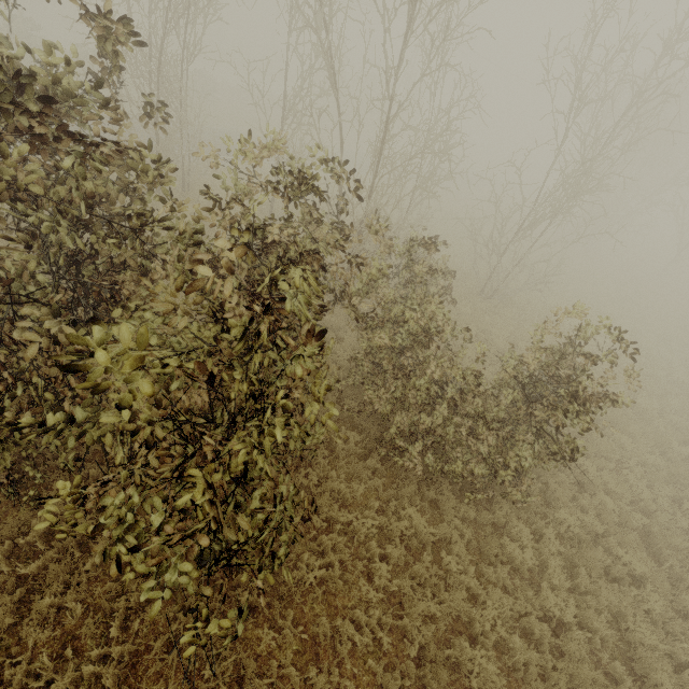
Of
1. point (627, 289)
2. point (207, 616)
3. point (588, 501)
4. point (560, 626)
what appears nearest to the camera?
point (207, 616)

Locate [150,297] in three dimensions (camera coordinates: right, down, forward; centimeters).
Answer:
(-300, -72, 532)

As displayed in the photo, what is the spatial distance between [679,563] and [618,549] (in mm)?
2092

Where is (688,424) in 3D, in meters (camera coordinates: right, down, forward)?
(12.85, 3.00, 12.87)

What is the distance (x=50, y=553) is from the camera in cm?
561

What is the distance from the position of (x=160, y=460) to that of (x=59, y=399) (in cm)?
283

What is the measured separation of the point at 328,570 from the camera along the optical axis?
6.70 m

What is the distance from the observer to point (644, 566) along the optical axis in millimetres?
7859

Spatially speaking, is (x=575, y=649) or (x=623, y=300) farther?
(x=623, y=300)

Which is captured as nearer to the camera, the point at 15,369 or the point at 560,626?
the point at 15,369

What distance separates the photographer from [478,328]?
14.8 metres

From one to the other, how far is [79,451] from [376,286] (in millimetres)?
7059

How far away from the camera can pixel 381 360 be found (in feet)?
26.6

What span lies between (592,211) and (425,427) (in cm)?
2886

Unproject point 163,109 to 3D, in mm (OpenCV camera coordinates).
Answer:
(-2941, -3814, 5586)

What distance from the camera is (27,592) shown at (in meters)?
5.38

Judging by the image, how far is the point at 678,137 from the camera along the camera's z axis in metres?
32.1

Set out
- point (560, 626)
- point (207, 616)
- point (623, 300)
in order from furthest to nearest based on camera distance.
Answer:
point (623, 300) → point (560, 626) → point (207, 616)

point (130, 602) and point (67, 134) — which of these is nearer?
point (67, 134)

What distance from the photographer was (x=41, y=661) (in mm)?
4902

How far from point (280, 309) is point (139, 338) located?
1.59 metres

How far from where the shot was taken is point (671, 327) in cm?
2038

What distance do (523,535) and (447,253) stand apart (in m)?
15.5
